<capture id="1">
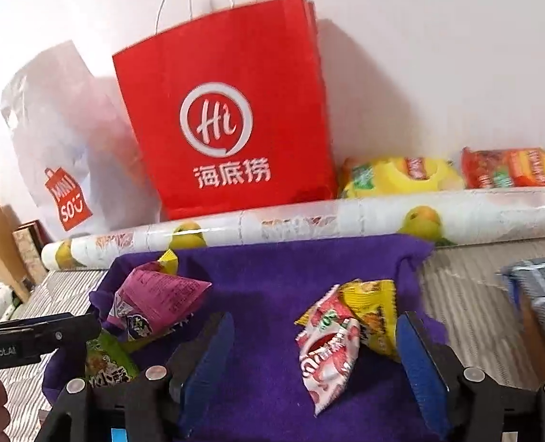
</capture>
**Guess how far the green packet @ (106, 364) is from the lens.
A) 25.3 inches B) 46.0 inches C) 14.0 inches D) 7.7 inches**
D) 7.7 inches

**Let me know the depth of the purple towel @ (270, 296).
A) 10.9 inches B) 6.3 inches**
A) 10.9 inches

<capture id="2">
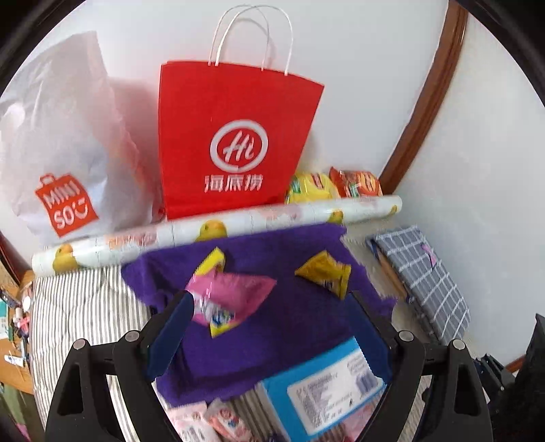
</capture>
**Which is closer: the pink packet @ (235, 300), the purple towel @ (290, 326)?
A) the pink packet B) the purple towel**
A) the pink packet

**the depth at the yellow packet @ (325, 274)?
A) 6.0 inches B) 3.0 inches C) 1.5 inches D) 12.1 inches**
D) 12.1 inches

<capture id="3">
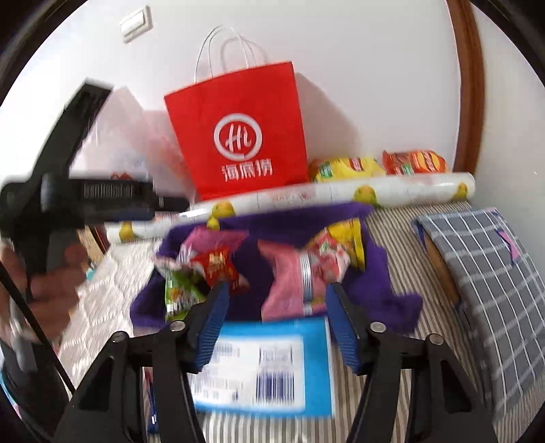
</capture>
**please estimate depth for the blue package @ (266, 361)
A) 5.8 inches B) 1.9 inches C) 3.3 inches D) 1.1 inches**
A) 5.8 inches

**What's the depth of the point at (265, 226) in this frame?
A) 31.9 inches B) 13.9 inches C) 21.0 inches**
B) 13.9 inches

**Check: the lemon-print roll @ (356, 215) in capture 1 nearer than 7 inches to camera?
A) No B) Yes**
A) No

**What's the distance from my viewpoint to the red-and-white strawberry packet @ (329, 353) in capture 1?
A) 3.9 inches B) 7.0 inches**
B) 7.0 inches

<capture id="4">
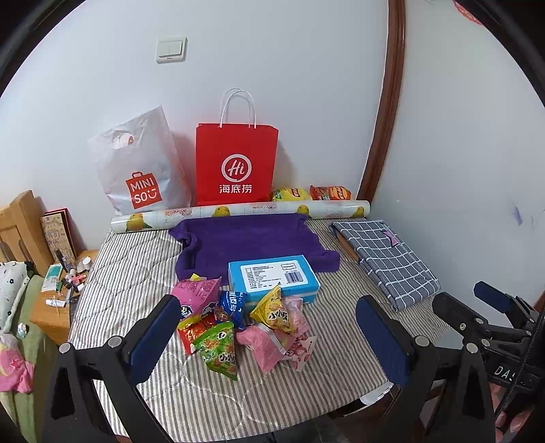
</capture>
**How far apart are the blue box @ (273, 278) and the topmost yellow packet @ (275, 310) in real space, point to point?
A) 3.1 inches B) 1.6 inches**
A) 3.1 inches

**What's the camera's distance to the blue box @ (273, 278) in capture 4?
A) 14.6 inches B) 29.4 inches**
A) 14.6 inches

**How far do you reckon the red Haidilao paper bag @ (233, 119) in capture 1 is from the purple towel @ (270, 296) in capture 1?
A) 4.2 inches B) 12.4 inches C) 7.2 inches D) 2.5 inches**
C) 7.2 inches

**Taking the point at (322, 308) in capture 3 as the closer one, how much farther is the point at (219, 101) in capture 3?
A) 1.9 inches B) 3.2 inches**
B) 3.2 inches

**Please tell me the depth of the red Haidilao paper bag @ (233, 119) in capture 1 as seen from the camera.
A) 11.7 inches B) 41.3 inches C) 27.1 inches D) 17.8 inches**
A) 11.7 inches

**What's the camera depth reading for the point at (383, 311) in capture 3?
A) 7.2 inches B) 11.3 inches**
A) 7.2 inches

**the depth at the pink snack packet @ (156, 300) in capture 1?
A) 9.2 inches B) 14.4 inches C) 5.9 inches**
A) 9.2 inches

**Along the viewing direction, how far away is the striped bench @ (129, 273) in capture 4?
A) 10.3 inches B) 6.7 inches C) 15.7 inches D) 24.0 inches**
C) 15.7 inches

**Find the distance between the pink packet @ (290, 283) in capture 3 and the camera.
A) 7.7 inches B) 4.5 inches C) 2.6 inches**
A) 7.7 inches

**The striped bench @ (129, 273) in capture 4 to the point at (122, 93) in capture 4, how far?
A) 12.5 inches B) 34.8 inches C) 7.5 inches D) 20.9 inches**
D) 20.9 inches

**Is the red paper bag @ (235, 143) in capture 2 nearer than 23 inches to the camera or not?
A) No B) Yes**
B) Yes

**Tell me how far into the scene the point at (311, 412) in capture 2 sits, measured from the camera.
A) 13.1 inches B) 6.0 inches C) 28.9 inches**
B) 6.0 inches

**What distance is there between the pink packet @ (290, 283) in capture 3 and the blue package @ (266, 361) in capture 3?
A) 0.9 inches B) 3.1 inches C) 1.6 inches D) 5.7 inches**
B) 3.1 inches

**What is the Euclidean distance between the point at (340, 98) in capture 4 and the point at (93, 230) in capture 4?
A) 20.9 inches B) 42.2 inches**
B) 42.2 inches

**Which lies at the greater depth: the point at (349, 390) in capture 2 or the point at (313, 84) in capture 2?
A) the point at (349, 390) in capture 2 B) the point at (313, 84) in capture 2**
B) the point at (313, 84) in capture 2

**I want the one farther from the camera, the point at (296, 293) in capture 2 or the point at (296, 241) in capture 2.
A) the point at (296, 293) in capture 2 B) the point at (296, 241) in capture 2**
B) the point at (296, 241) in capture 2

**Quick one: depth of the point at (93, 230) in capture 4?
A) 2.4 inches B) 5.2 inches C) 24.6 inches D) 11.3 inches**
C) 24.6 inches

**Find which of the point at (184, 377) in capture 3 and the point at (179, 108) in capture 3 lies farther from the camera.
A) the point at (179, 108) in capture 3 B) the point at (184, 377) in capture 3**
A) the point at (179, 108) in capture 3

